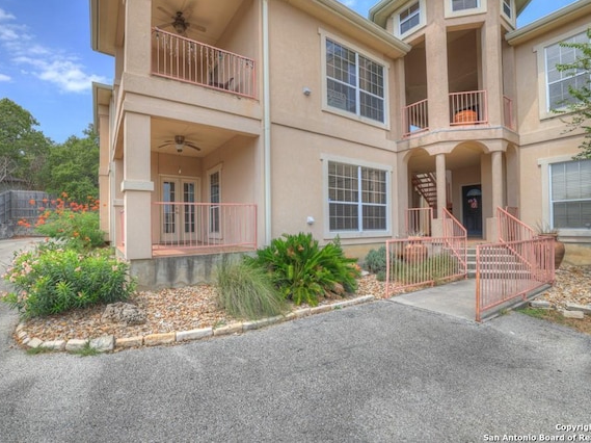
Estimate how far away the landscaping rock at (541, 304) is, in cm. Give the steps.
Opposite edges: (530, 304), (551, 304)
Actual size ≈ 38.0 cm
Size in the image = 551 − 530 = 21 px
Focal length ≈ 310 px
Distance from the camera = focal length × actual size / size in the image = 310 × 38.0 / 21 = 561.0 cm
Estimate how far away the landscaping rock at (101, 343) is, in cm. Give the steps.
Opposite edges: (89, 345), (114, 342)
Actual size ≈ 29.7 cm
Size in the image = √((114 − 89)² + (345 − 342)²) = 25 px
Distance from the camera = focal length × actual size / size in the image = 310 × 29.7 / 25 = 368.3 cm
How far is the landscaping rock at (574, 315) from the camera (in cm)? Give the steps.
Opposite edges: (562, 313), (584, 315)
Actual size ≈ 36.8 cm
Size in the image = √((584 − 562)² + (315 − 313)²) = 22 px
Distance from the camera = focal length × actual size / size in the image = 310 × 36.8 / 22 = 518.5 cm
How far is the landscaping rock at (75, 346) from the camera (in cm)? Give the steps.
Opposite edges: (65, 345), (86, 345)
Actual size ≈ 25.0 cm
Size in the image = 86 − 65 = 21 px
Distance from the camera = focal length × actual size / size in the image = 310 × 25.0 / 21 = 369.0 cm
